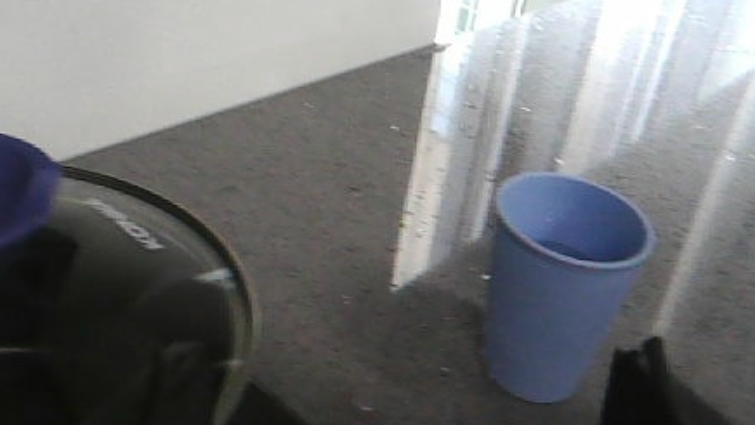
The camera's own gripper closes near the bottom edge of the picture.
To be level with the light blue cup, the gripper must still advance 13.4 in.
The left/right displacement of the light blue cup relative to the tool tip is 3.8 in right.
